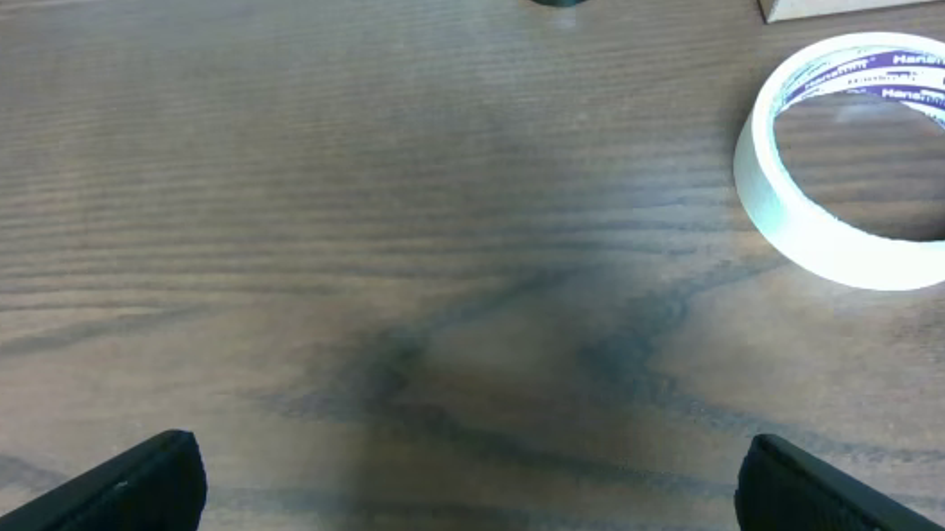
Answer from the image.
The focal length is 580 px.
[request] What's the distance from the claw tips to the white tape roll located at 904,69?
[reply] 8.7in
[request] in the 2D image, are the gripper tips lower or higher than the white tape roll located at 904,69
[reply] lower
